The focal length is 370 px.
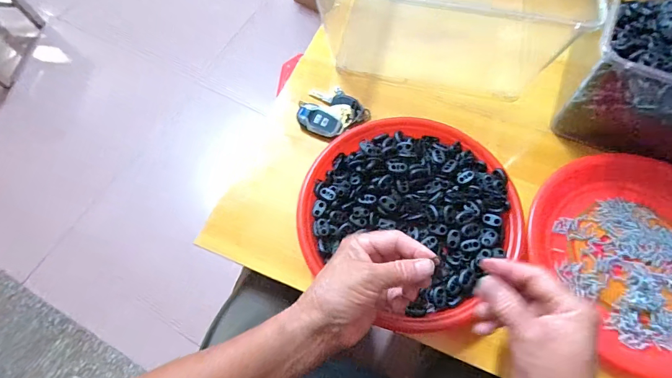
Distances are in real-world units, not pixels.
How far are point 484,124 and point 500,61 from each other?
0.090 meters

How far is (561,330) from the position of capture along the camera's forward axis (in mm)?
269

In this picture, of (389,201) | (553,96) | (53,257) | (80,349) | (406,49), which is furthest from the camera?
(53,257)

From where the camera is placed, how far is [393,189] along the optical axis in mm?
412

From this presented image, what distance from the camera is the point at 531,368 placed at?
27.1 cm

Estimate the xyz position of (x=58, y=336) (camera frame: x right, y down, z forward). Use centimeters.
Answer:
(-64.1, 34.2, 85.1)

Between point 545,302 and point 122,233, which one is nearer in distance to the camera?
point 545,302

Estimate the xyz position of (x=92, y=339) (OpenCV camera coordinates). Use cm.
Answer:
(-55.5, 34.4, 84.1)

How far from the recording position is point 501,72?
0.524 meters

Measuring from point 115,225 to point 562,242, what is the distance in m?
1.071

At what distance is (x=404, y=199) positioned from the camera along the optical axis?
413 millimetres

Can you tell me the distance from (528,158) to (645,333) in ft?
0.766

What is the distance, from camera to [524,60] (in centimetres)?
50.7

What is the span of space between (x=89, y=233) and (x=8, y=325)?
0.856 feet

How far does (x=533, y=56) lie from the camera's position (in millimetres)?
500

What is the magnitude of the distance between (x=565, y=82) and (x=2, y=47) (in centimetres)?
174.2

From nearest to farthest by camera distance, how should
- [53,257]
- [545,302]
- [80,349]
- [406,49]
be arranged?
[545,302]
[406,49]
[80,349]
[53,257]

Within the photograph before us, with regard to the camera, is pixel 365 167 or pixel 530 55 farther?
pixel 530 55

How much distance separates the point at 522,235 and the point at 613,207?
125 mm

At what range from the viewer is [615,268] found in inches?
15.40

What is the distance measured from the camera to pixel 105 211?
104.1 centimetres

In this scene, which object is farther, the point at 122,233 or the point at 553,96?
the point at 122,233

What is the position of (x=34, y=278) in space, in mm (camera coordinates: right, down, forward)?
(-750, 223, 916)
